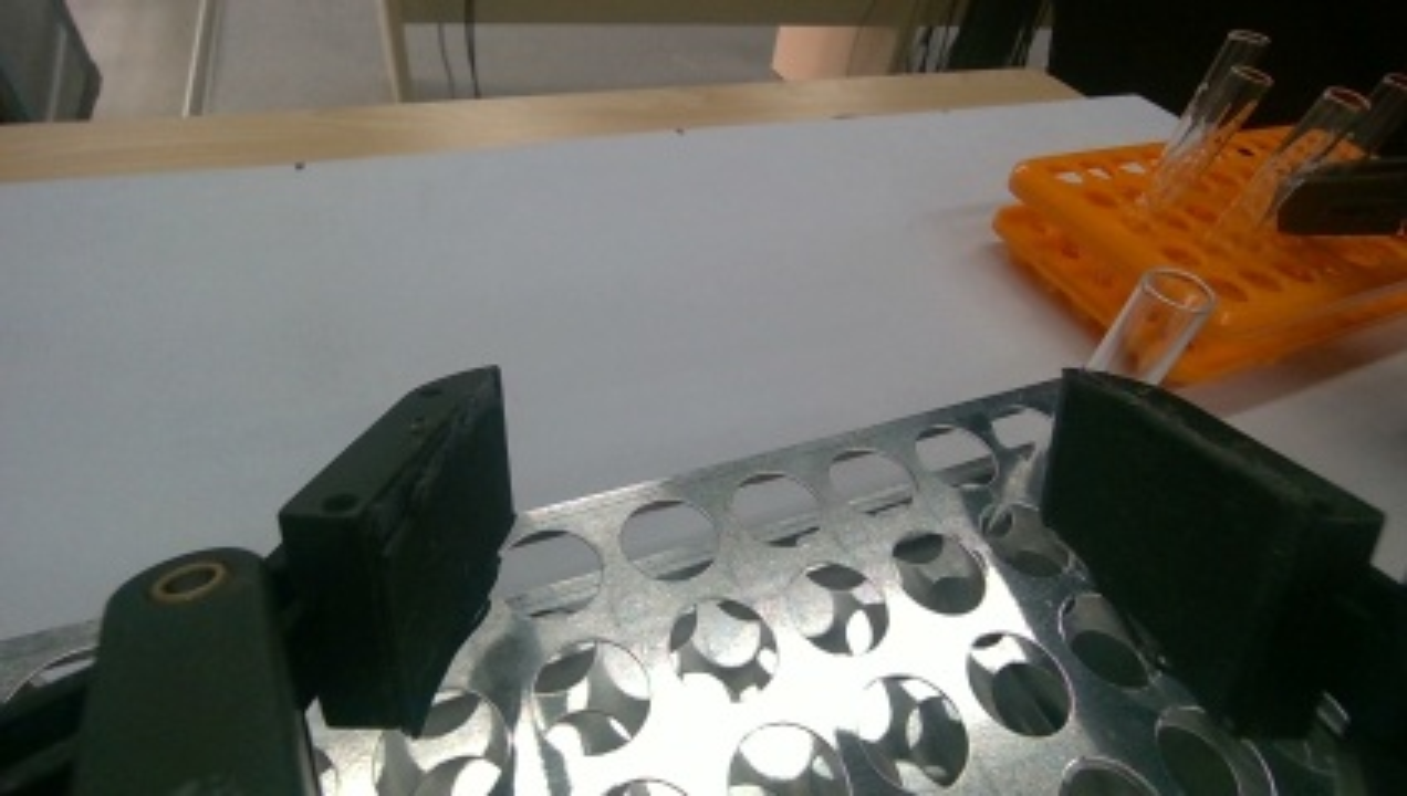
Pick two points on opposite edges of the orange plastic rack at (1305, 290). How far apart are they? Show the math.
Actual size ≈ 16.3 cm
Opposite edges: (1040, 279), (1389, 235)
Apparent size = √((1389 − 1040)² + (279 − 235)²) = 352 px
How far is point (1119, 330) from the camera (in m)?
0.159
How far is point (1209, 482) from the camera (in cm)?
7.5
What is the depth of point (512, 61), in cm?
207.4
